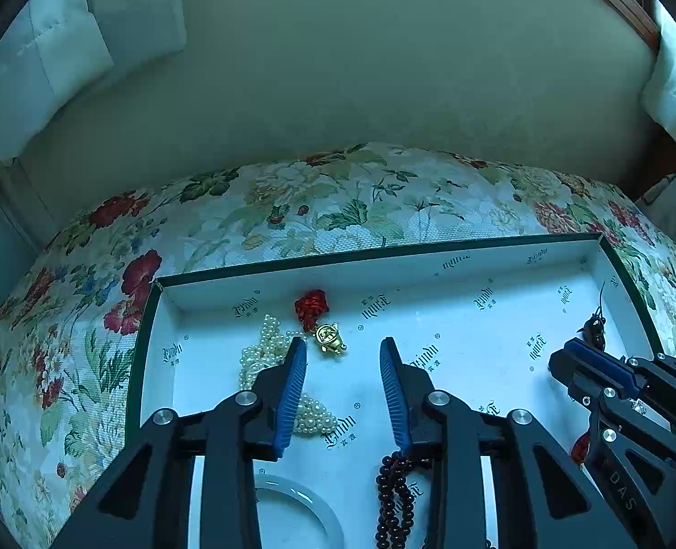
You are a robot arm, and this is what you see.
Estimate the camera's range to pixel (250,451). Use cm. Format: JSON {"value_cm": 6}
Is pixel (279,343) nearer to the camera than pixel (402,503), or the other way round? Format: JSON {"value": "pixel (402,503)"}
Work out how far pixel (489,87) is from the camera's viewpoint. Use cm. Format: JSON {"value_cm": 27}
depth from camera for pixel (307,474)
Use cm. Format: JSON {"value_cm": 11}
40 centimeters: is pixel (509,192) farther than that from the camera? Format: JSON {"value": false}
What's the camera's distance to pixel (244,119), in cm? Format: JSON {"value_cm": 29}
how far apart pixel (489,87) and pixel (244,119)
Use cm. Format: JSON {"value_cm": 32}
